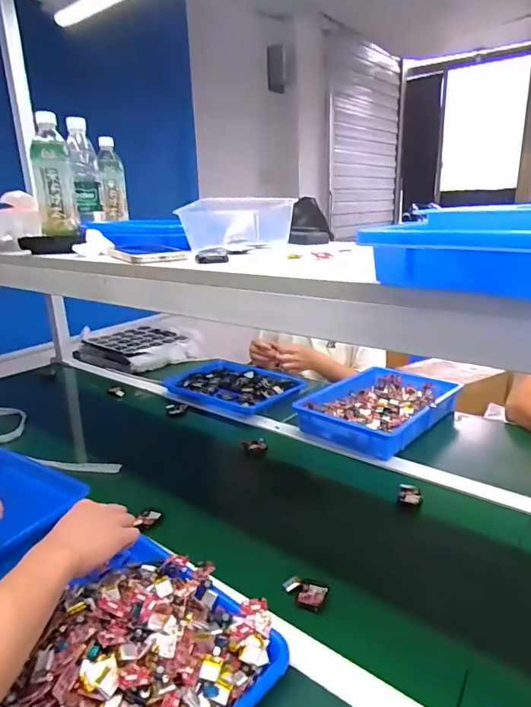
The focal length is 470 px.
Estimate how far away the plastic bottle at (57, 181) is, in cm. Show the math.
Endpoints: (43, 111), (59, 236)
Physical size: about 21.6 cm
Size in pixels = sqrt((59 - 43)^2 + (236 - 111)^2) = 126 px
Depth = focal length * physical size / size in pixels = 470 * 21.6 / 126 = 80.6 cm
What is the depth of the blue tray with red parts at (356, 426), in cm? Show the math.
Endpoints: (293, 408), (460, 388)
Physical size: about 40.1 cm
Size in pixels = sqrt((460 - 293)^2 + (408 - 388)^2) = 168 px
Depth = focal length * physical size / size in pixels = 470 * 40.1 / 168 = 112.2 cm
